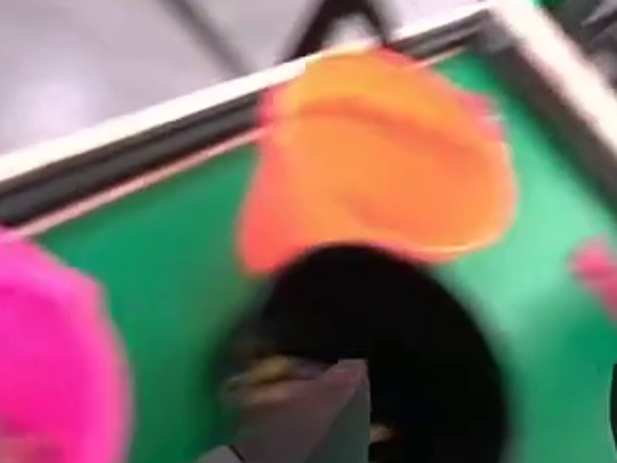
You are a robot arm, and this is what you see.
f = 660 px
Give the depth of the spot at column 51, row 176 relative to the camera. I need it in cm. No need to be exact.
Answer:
41 cm
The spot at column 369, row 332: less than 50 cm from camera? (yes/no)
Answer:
Yes
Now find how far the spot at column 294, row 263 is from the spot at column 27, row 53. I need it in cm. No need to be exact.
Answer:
147 cm
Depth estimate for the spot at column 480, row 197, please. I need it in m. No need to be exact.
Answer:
0.41 m
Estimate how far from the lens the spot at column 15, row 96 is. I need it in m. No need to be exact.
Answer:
1.52 m
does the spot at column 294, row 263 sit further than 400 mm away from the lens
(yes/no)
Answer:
No
